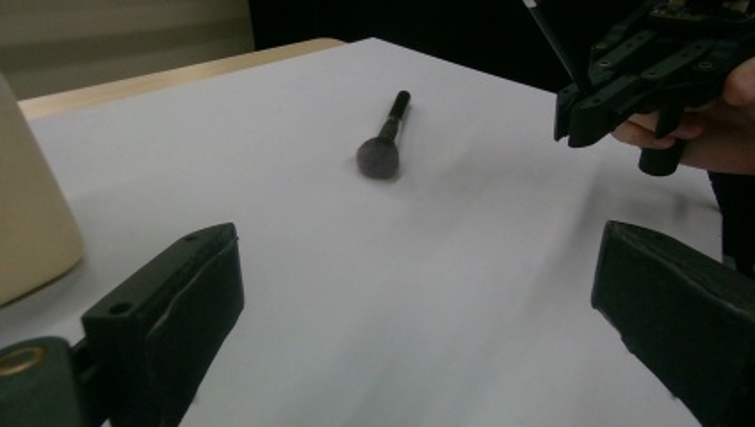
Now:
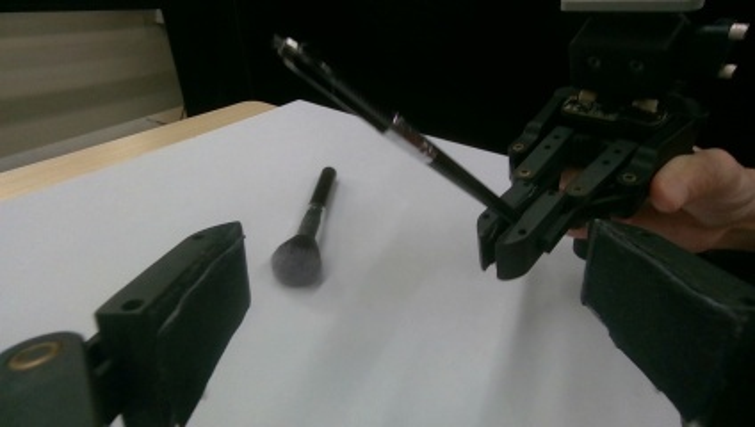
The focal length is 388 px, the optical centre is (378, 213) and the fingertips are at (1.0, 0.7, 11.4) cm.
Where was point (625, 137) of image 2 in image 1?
[707, 37]
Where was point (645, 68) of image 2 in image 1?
out of view
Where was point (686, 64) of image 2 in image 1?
out of view
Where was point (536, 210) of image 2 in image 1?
[612, 88]
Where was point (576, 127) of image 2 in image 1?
[660, 30]
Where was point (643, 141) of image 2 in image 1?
[725, 37]
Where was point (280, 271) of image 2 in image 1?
[364, 161]
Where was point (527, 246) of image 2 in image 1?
[600, 116]
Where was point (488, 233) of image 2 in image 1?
[566, 103]
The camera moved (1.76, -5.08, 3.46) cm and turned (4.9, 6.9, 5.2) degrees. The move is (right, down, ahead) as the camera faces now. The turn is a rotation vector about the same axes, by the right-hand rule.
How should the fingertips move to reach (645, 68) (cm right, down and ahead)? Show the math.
Same point in image 1: out of view, so can't triangulate
Estimated depth ≈ 17.1 cm
Right of the camera ≈ 11.9 cm
Down from the camera ≈ -6.5 cm
From the fingertips = (right, down, depth) - fingertips = (11.9, -6.5, 17.1) - (1.0, 0.7, 11.4) = (10.9, -7.2, 5.7) cm
Would closing now pinch that exact spot? no
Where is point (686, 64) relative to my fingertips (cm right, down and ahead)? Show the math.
Same point in image 1: out of view, so can't triangulate
Estimated depth ≈ 17.2 cm
Right of the camera ≈ 13.8 cm
Down from the camera ≈ -6.7 cm
From the fingertips = (right, down, depth) - fingertips = (13.8, -6.7, 17.2) - (1.0, 0.7, 11.4) = (12.8, -7.4, 5.8) cm
Would closing now pinch that exact spot? no
